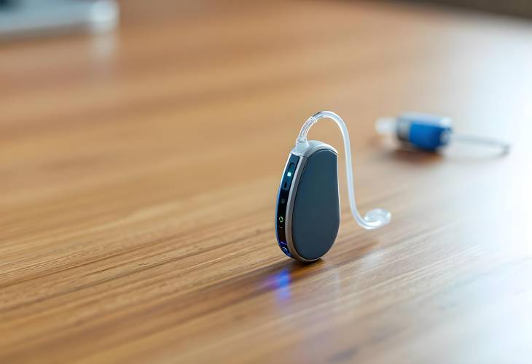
[INFO] closer to viewer the surface at (346, 234) vs the surface at (194, 138): the surface at (346, 234)
[INFO] more remote of the blue electronic device at pixel (429, 131) and the behind-the-ear hearing aid at pixel (316, 195): the blue electronic device
[INFO] the surface at (48, 244) distance from the surface at (192, 292): 49 millimetres
[INFO] camera-to-surface at (192, 292) distance: 287 millimetres
[INFO] the surface at (48, 244) camera distance: 314 millimetres
[INFO] the blue electronic device at pixel (429, 131) to the behind-the-ear hearing aid at pixel (316, 195) straight line: 101 millimetres
